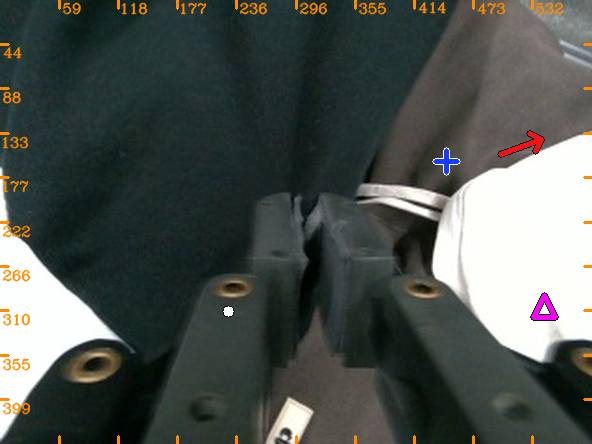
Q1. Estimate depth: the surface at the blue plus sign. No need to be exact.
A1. 27 cm

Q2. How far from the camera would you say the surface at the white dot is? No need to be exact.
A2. 7 cm

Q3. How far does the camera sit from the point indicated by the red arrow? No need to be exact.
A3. 27 cm

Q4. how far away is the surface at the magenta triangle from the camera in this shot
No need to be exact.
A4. 21 cm

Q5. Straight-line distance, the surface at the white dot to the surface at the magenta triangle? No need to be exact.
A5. 20 cm

